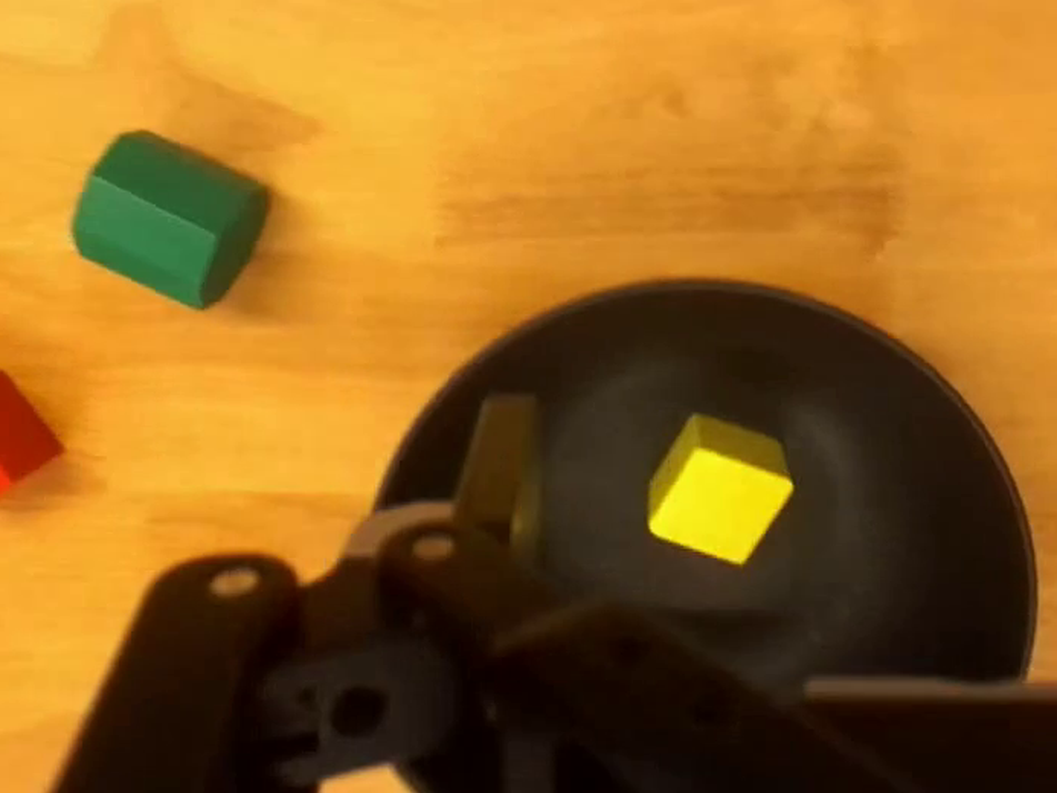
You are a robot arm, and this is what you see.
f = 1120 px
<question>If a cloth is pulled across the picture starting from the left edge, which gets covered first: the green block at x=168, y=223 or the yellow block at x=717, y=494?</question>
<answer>the green block</answer>
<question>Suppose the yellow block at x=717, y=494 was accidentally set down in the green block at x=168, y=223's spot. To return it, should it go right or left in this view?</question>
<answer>right</answer>
